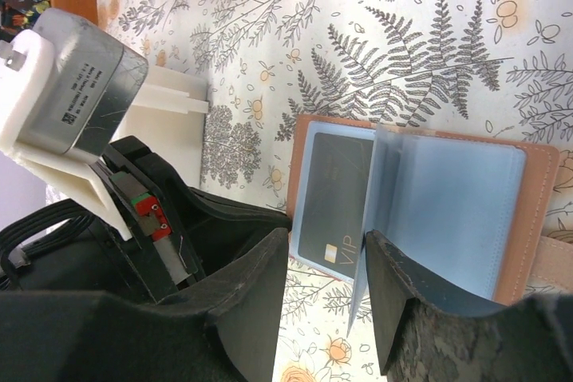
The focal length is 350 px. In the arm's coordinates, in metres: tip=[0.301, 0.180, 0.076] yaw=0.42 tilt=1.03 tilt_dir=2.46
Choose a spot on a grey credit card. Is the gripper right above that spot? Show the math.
Grey credit card: pixel (330, 240)
Spot straight below the gripper: (390, 227)
Gap right in the picture ≈ -0.042 m
Gap up in the picture ≈ -0.011 m
Picture right, in the arm's axes = (cos(yaw), sin(yaw)) = (cos(0.42), sin(0.42)) = (0.913, 0.408)
Picture up, in the arm's axes = (-sin(yaw), cos(yaw)) = (-0.408, 0.913)
Move = gap right × picture right + gap up × picture up = -0.042 × (0.913, 0.408) + (-0.011) × (-0.408, 0.913) = (-0.034, -0.027) m
New position = tip + move = (0.301, 0.180) + (-0.034, -0.027) = (0.267, 0.153) m
Distance to move = √((-0.034)² + (-0.027)²) = 0.043 m
Lined up (within 0.02 m)? 0.043 ≥ 0.02, so no
